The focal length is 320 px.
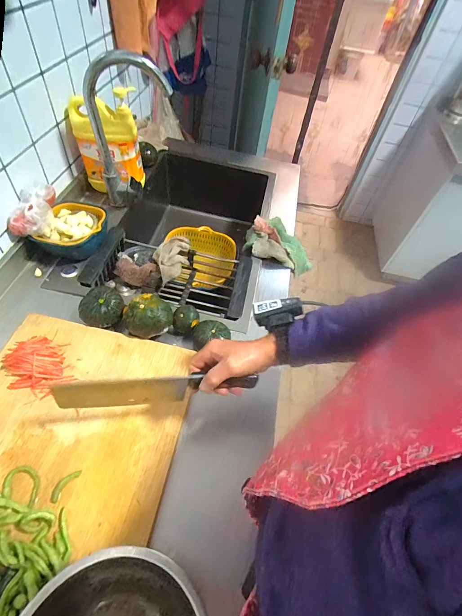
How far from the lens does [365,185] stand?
223.6 cm

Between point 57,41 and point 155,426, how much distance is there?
850 millimetres

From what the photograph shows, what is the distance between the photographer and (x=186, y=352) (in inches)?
23.65

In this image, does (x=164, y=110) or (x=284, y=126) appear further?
(x=284, y=126)

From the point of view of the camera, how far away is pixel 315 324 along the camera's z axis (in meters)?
0.43

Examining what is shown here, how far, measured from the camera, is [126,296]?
785 mm

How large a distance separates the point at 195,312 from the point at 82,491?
340mm

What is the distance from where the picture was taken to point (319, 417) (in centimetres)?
26.8

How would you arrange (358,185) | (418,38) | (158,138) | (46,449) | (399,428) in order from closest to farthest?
1. (399,428)
2. (46,449)
3. (158,138)
4. (418,38)
5. (358,185)

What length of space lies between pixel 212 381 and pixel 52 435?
0.928 feet

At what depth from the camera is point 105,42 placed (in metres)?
0.87

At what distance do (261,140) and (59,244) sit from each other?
966 millimetres

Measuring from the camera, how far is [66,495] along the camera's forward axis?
1.465ft

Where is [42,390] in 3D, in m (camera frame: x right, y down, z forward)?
(-0.314, 0.137, 0.533)

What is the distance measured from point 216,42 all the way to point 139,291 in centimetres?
169.7

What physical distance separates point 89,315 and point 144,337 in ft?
0.36

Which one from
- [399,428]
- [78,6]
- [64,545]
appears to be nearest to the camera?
[399,428]

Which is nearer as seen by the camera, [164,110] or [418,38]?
[164,110]

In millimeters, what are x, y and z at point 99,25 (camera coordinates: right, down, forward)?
(-343, -740, 838)

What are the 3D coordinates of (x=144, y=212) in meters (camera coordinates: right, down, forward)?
(-0.324, -0.356, 1.193)

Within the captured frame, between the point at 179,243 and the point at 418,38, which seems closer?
the point at 179,243

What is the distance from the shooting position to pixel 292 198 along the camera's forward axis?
1178 millimetres

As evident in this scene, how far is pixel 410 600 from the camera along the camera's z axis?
0.479 feet
